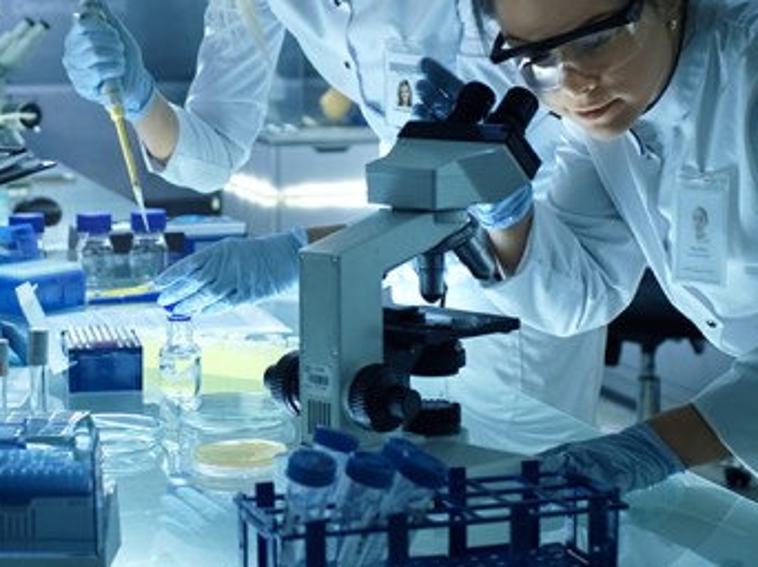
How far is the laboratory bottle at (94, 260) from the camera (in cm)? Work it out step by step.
Endpoints: (91, 212), (91, 296)
Physical size ≈ 15.7 cm
Size in the image = 296 - 212 = 84 px
Focal length ≈ 1570 px
Distance = focal length * physical size / size in the image = 1570 * 15.7 / 84 = 293.4 cm
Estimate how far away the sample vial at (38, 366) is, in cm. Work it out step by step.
Endpoints: (39, 328), (37, 414)
Physical size ≈ 11.4 cm
Size in the image = sqrt((39 - 37)^2 + (414 - 328)^2) = 86 px
Distance = focal length * physical size / size in the image = 1570 * 11.4 / 86 = 208.1 cm
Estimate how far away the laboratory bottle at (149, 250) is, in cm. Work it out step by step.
Endpoints: (149, 209), (149, 284)
Physical size ≈ 14.1 cm
Size in the image = 284 - 209 = 75 px
Distance = focal length * physical size / size in the image = 1570 * 14.1 / 75 = 295.2 cm
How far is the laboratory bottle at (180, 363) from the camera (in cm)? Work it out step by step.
Endpoints: (180, 314), (180, 413)
Physical size ≈ 13.1 cm
Size in the image = 413 - 314 = 99 px
Distance = focal length * physical size / size in the image = 1570 * 13.1 / 99 = 207.7 cm
